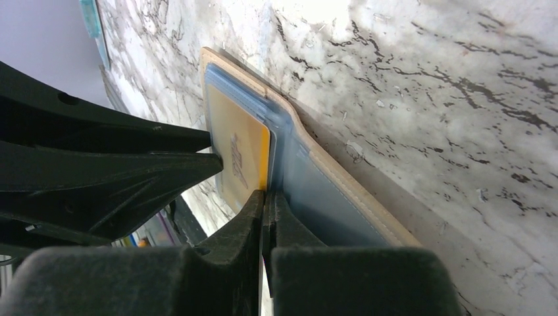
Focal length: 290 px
### Along the gripper's pointing direction, how far is the fingertip plane from the gold credit card at pixel (241, 136)?
25 millimetres

### From the wrist camera, does the gold credit card at pixel (241, 136) show up left or right of the gripper?
left

